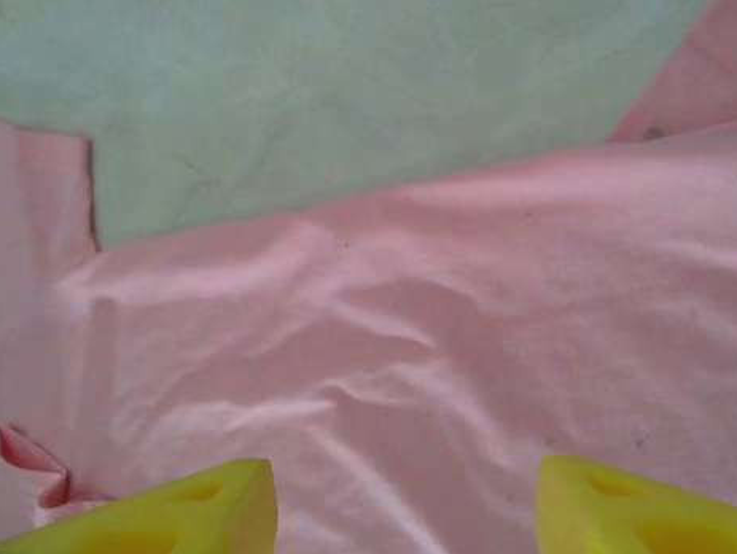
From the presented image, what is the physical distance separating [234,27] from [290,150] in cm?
7.6

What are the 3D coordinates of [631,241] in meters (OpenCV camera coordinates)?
(0.091, -0.012, 0.213)

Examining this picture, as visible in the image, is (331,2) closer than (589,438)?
No

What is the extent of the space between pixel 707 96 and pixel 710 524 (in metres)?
0.174

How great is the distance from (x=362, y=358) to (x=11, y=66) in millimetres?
339

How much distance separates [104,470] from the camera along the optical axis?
37.3 cm

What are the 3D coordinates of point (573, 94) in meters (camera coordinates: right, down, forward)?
(0.075, -0.067, 0.223)

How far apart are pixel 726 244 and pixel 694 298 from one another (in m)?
0.020

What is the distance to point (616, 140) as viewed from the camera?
0.215 m

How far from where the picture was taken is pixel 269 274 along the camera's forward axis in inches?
11.94

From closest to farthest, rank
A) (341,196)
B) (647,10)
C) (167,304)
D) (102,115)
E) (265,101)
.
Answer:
(647,10) < (341,196) < (265,101) < (167,304) < (102,115)

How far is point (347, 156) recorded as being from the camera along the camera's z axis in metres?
0.278

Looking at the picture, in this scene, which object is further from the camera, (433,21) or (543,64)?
(433,21)

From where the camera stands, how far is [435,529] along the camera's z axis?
25.6 cm

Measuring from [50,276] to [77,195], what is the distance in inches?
2.27

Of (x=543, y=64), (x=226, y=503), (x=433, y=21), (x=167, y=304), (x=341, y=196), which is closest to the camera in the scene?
(x=226, y=503)

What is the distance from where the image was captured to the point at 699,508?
7.1 cm

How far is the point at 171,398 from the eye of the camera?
0.340 metres

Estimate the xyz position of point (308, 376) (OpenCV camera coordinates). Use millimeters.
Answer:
(-28, 46, 291)

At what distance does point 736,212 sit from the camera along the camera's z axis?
0.195 metres

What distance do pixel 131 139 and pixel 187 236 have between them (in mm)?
74

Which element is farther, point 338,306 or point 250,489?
point 338,306

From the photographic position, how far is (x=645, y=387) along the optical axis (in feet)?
0.695
